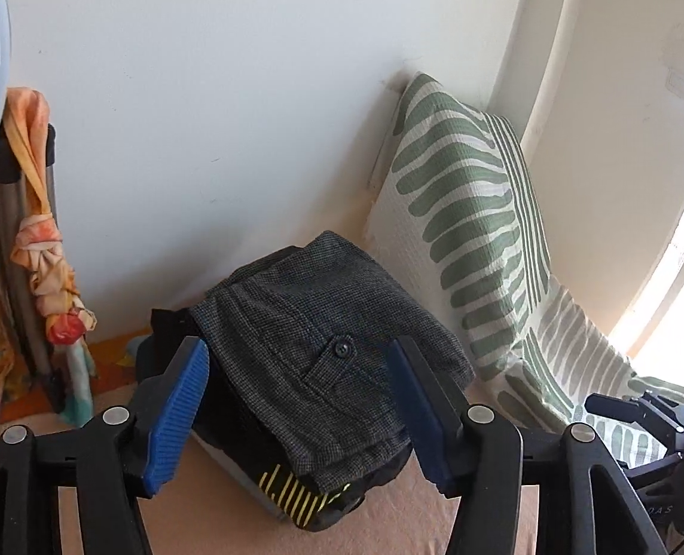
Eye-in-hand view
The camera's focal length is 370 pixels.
Between the point at [283, 549] and the point at [537, 232], the one closer to the camera is the point at [283, 549].
In this image, the depth of the point at [123, 174] is roughly 302 millimetres.
The distance from the camera to the point at [338, 74] is 438 millimetres.
